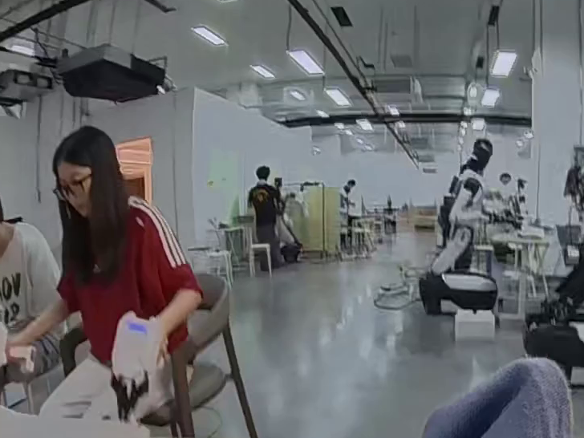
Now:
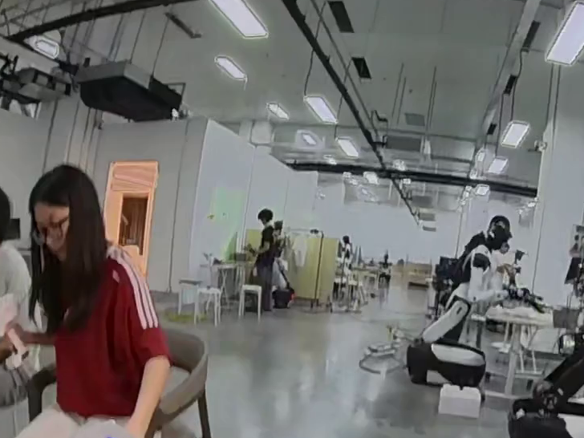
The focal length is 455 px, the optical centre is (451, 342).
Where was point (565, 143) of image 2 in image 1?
[554, 66]
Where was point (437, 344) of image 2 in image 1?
[447, 274]
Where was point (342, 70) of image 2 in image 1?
[323, 21]
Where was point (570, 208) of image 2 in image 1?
[566, 131]
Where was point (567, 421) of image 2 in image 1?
[579, 329]
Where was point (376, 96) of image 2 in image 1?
[360, 43]
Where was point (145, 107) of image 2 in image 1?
[130, 86]
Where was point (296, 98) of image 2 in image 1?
[279, 55]
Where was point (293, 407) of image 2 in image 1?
[314, 348]
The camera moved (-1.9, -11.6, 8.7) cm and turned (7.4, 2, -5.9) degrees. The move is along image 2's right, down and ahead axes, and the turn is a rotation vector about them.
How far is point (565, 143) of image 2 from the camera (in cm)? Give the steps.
In image 1: (554, 66)
Lens distortion: too large to triangulate
Depth by eye ≈ 539.3 cm
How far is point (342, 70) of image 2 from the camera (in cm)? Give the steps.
In image 1: (323, 21)
Lens distortion: too large to triangulate
Depth by eye ≈ 627.6 cm
